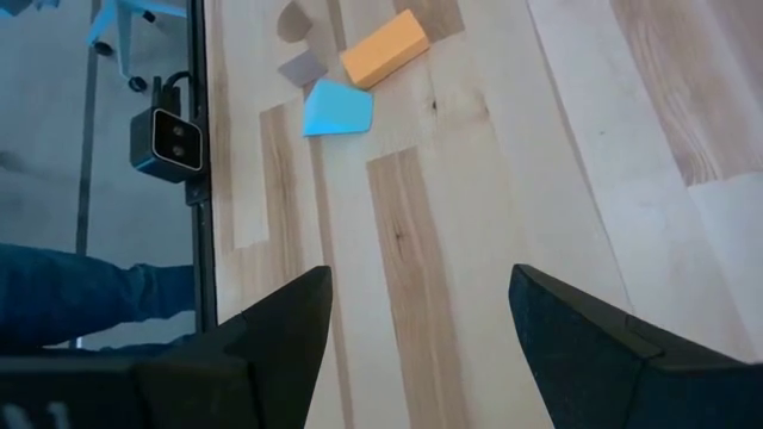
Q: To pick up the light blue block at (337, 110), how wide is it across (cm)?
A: 5.1 centimeters, roughly.
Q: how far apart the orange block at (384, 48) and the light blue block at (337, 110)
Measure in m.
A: ~0.055 meters
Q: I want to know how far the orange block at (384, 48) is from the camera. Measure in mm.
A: It's roughly 275 millimeters from the lens.
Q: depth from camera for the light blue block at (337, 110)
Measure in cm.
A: I'd estimate 27.5 centimeters.
